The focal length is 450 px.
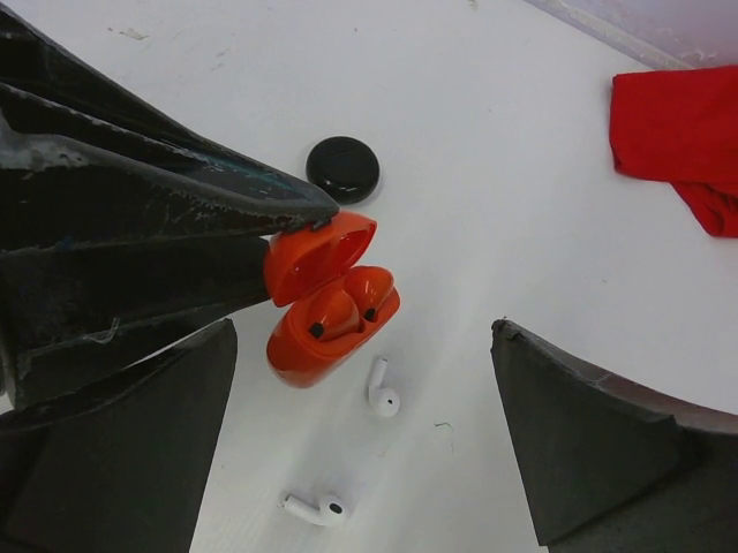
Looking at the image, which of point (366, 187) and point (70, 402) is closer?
point (70, 402)

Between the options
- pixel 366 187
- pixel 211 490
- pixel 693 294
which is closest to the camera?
pixel 211 490

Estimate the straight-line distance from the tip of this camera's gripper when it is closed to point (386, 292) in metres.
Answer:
0.02

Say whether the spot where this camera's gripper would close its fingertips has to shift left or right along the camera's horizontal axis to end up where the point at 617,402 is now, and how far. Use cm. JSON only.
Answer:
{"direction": "right", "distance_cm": 4.7}

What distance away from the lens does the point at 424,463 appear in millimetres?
242

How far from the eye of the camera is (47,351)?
0.294ft

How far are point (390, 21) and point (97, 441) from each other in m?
0.40

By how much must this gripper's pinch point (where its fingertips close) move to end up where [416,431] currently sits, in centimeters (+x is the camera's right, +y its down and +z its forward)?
(2.8, 6.8, 9.9)

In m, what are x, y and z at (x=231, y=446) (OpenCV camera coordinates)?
(-0.071, 0.087, 0.231)

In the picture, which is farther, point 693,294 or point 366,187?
point 693,294

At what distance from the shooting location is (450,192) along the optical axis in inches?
12.57

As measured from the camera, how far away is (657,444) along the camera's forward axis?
6.6 centimetres

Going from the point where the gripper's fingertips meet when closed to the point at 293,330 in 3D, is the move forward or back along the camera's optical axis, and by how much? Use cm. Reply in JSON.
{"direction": "back", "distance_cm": 3.4}

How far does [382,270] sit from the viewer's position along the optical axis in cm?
13.3

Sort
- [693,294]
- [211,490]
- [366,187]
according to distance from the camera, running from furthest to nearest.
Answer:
[693,294]
[366,187]
[211,490]

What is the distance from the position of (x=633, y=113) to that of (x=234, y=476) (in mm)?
400

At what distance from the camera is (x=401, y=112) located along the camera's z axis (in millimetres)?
343

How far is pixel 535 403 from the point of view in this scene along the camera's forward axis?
11.2 centimetres

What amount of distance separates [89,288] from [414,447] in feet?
0.63

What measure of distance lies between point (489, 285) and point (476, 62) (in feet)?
0.68

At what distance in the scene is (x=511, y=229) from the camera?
31.5 cm

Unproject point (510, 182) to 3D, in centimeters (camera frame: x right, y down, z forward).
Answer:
(10.4, -7.1, 33.2)

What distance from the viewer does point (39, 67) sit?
10.3 centimetres

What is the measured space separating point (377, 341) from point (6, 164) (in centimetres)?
21.9

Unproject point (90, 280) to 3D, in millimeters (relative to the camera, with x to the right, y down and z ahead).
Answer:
(-61, 1, 98)

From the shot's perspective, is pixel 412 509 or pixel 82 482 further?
pixel 412 509

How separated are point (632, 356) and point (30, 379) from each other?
313 mm
